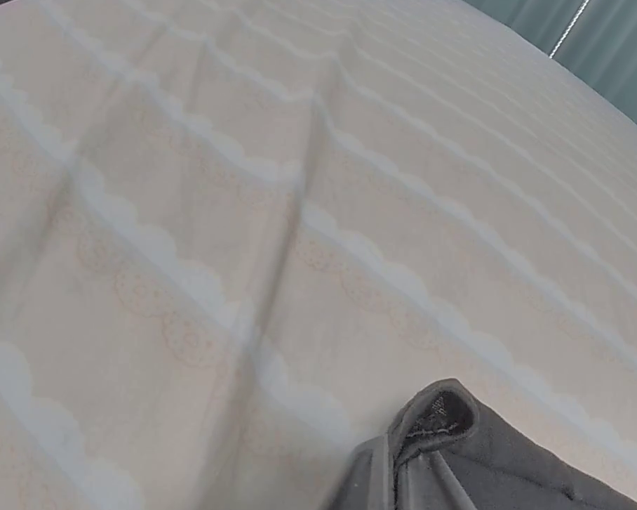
please estimate depth for point [330, 198]
Answer in inches. Answer in JSON. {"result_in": 8.0}
please estimate depth for point [75, 105]
Answer in inches. Answer in JSON. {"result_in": 8.0}
please estimate depth for point [506, 58]
Answer in inches. Answer in JSON. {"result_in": 23.0}
please estimate depth for point [184, 18]
Answer in inches. Answer in JSON. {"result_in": 12.2}
